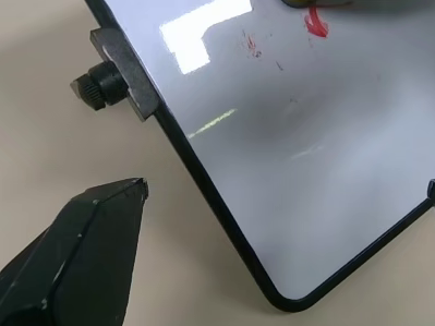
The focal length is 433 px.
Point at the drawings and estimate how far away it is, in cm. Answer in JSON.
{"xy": [316, 23], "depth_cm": 15.6}
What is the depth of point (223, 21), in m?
0.145
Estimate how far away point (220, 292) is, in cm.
15.9
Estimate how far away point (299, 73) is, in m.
0.154
